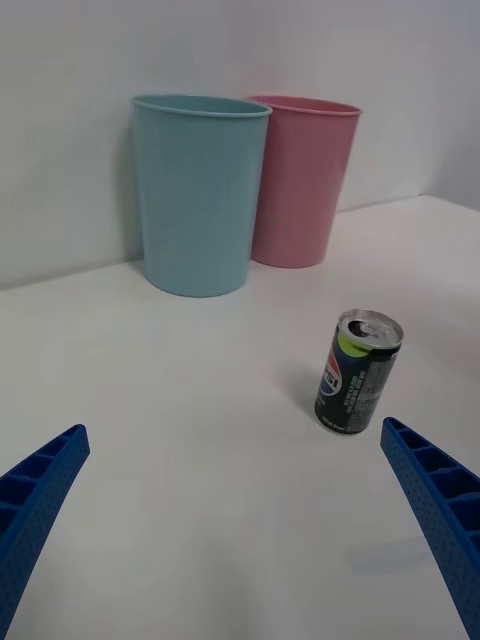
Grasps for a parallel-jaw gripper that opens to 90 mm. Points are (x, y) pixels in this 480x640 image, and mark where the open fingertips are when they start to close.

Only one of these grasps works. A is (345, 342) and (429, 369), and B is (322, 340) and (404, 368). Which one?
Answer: B

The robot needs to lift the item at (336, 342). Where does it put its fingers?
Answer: [[318, 342], [406, 370]]

